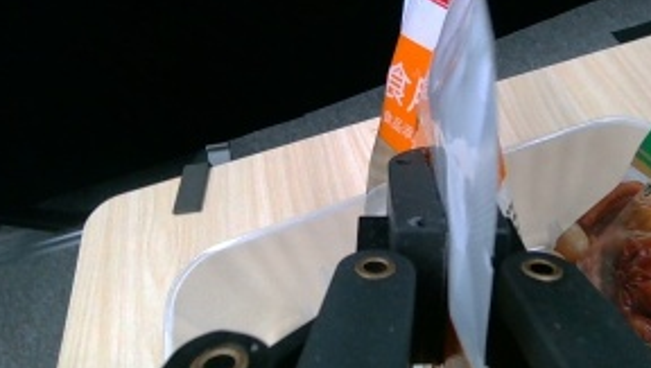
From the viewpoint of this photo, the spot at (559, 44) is 113.2 cm away.
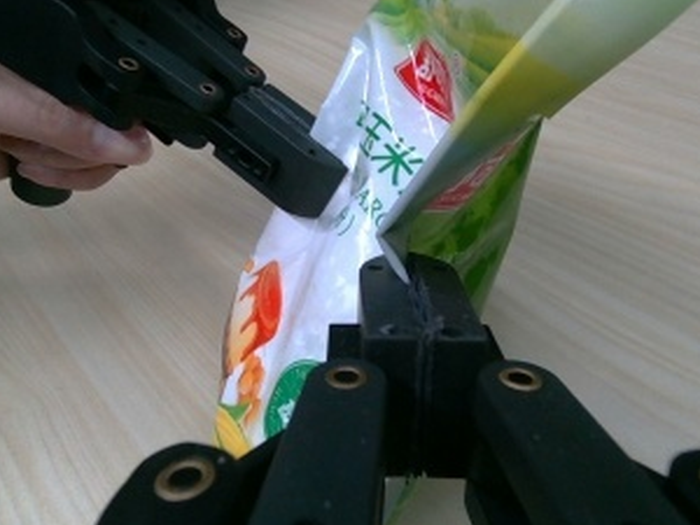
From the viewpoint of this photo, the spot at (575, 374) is 19.6 cm away.
